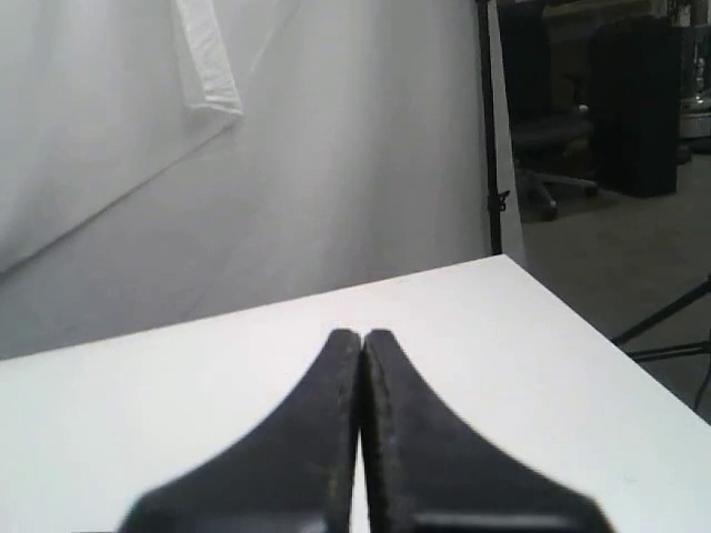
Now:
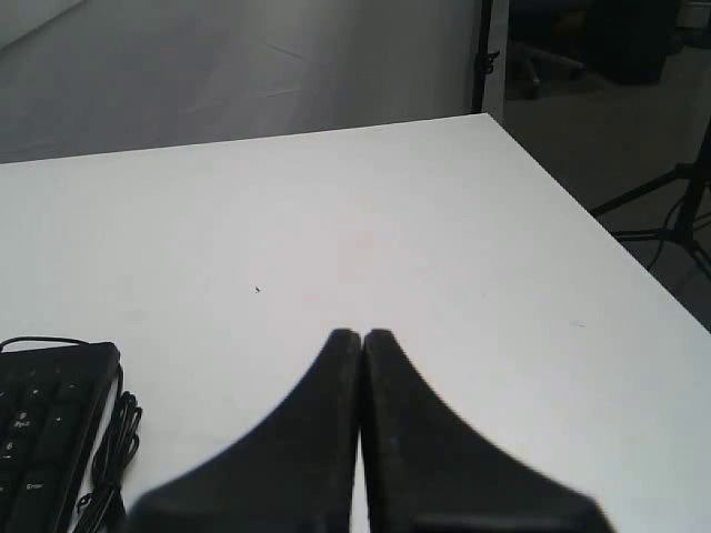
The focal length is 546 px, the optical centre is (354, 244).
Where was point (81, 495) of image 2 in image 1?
out of view
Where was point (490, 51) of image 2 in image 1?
[500, 191]
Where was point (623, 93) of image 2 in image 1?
[642, 206]
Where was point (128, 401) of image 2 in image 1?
out of view
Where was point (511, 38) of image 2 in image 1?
[521, 166]
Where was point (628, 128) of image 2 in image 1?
[653, 239]
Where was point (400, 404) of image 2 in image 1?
on the gripper
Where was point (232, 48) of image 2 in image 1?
[262, 215]
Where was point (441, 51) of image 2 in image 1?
[454, 195]
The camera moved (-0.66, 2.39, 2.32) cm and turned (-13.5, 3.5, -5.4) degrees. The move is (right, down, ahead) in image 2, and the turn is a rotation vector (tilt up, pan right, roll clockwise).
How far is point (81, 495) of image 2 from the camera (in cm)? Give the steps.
Same point in image 1: out of view, so can't triangulate
Estimated depth ≈ 27.5 cm
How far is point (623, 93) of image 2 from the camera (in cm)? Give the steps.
Same point in image 1: (642, 206)
Lens distortion: small
With the camera's turn undone = (642, 206) rotated by (13.5, -3.5, 5.4) degrees = (619, 102)
Parallax in y = 102 − 93 = 9 px, too small to triangulate
Estimated depth ≈ 242.0 cm
